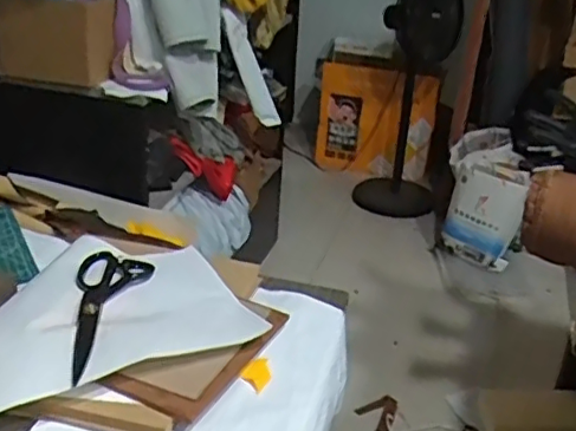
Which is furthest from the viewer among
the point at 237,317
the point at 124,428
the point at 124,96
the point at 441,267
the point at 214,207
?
the point at 441,267

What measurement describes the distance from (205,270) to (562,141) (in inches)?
25.14

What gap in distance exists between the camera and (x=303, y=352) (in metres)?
0.716

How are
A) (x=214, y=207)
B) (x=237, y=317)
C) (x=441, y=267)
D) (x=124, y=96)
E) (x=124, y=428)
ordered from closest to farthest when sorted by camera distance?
(x=124, y=428)
(x=237, y=317)
(x=124, y=96)
(x=214, y=207)
(x=441, y=267)

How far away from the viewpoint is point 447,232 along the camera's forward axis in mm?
2258

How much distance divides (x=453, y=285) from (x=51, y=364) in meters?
1.724

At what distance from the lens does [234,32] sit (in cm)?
155.3

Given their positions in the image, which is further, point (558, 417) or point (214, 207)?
point (214, 207)

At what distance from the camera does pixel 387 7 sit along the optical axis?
2.549m

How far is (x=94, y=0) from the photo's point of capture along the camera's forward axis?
1.215m

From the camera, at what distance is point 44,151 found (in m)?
1.317

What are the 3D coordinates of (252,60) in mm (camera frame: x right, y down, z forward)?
(-83, -363, 1575)

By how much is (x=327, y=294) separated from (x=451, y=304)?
1381mm

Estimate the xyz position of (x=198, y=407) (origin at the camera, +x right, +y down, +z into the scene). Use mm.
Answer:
(-80, 171, 605)

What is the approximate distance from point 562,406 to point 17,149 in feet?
3.848

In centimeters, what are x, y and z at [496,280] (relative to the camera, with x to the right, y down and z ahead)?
(66.5, 20.8, 214.5)

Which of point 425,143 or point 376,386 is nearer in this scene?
point 376,386

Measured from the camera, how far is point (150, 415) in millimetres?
602

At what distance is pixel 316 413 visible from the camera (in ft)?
2.105

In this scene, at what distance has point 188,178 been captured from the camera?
60.46 inches

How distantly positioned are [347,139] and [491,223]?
3.054 ft

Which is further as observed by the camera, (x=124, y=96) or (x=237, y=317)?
(x=124, y=96)

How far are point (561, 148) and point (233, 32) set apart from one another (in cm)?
79.5
